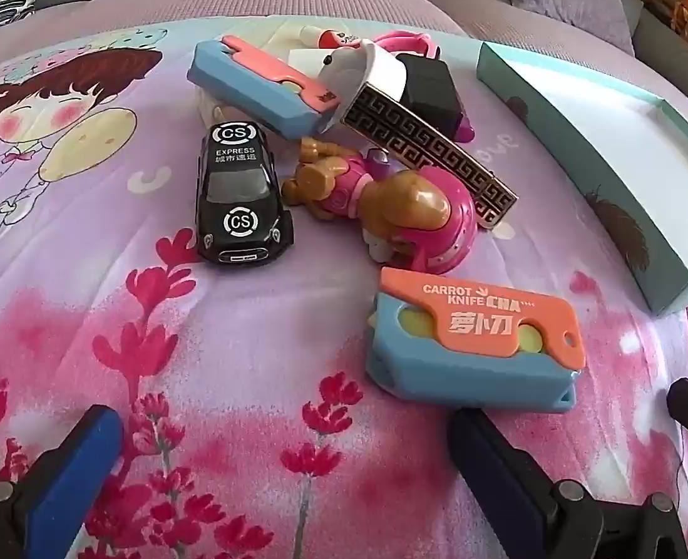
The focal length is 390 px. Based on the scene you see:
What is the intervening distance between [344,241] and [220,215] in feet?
0.153

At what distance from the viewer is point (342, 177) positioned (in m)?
0.135

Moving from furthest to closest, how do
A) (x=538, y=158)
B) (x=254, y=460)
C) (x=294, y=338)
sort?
1. (x=538, y=158)
2. (x=294, y=338)
3. (x=254, y=460)

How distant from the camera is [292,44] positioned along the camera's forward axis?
0.268 meters

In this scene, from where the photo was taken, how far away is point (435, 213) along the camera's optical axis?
11.6 centimetres

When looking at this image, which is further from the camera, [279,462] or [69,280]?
[69,280]

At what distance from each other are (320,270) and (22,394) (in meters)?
0.114

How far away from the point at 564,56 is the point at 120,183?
1.966ft

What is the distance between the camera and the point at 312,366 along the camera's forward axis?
112 millimetres

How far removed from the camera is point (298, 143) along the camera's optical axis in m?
0.158

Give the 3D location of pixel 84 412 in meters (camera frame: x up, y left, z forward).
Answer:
(-0.040, 0.076, 0.091)

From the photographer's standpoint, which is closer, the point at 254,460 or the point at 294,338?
the point at 254,460

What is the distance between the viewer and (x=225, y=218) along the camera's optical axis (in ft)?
0.405

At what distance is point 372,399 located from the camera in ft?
0.354

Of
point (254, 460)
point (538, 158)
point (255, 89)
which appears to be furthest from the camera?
point (538, 158)

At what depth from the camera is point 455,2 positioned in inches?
24.48

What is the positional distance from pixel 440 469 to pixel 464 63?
314 millimetres

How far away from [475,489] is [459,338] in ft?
0.136

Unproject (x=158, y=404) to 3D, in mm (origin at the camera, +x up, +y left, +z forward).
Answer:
(-36, 53, 98)

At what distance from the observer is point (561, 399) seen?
0.101m

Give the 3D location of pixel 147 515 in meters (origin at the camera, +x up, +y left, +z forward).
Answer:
(-0.062, 0.049, 0.076)

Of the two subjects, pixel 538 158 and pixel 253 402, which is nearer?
pixel 253 402

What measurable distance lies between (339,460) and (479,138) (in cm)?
19.1
